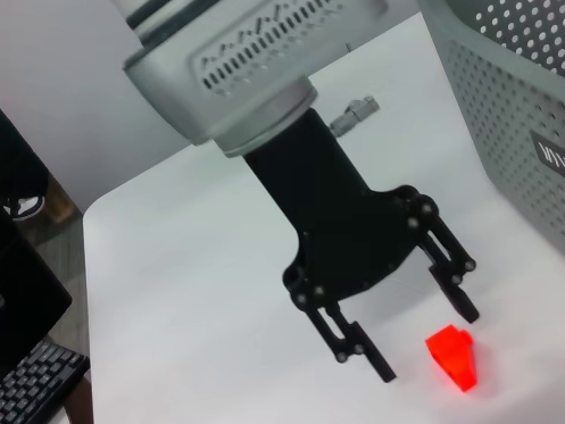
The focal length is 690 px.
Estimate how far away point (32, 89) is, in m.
0.775
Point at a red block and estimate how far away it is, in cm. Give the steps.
Pixel: (450, 347)
Edge pixels: (442, 368), (470, 347)
Size in the image = √((470 − 442)² + (368 − 347)²) = 35 px
Actual size ≈ 1.9 cm
Distance = focal length × actual size / size in the image = 690 × 1.9 / 35 = 37.5 cm
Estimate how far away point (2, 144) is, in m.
2.221
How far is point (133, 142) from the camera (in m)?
0.825
